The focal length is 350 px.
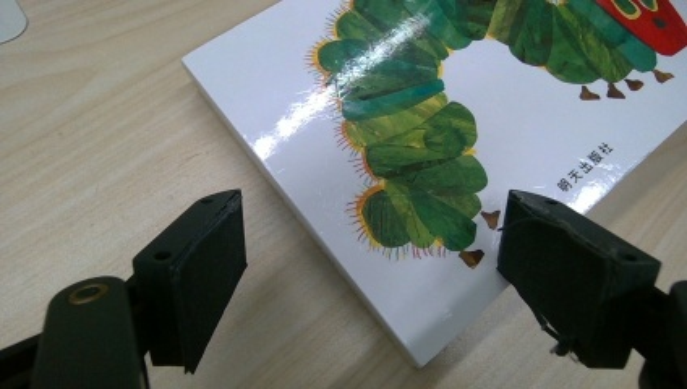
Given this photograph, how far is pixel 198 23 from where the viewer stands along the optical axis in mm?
157

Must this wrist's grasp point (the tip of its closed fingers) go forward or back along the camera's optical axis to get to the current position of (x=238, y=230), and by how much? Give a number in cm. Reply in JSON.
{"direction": "back", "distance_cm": 2.2}

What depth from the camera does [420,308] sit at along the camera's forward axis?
10.5 centimetres

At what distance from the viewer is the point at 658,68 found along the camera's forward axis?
0.487 feet

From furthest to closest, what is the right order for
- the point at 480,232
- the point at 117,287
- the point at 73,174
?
the point at 73,174
the point at 480,232
the point at 117,287

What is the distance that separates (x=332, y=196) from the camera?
3.98 inches

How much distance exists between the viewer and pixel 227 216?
0.08m

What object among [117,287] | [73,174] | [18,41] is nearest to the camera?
[117,287]

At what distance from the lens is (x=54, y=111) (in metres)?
0.13

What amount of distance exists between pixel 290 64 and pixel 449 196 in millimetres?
72

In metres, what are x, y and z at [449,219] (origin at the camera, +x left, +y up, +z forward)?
(-0.030, -0.007, 0.100)

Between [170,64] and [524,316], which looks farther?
[170,64]

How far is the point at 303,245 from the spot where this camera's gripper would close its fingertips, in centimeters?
2.6

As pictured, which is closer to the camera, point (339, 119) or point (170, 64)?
point (339, 119)

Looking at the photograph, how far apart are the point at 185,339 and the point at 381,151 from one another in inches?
2.74

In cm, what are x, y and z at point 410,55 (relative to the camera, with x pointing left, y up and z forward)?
(-2.4, 5.0, 12.6)

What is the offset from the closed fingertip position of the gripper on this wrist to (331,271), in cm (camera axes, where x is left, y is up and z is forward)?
(1.4, -1.8, 0.3)

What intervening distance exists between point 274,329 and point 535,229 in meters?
0.08

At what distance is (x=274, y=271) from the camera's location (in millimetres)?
115

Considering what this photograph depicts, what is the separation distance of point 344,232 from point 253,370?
4.9 cm

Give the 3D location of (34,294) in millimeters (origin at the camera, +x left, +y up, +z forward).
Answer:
(94, -30, 107)

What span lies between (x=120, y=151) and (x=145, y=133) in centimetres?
1.1

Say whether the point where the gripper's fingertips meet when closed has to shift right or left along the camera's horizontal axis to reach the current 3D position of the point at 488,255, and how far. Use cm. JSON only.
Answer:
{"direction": "right", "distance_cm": 3.1}

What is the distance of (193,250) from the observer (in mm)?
67

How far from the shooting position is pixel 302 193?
114 mm

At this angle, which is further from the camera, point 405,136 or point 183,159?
point 183,159
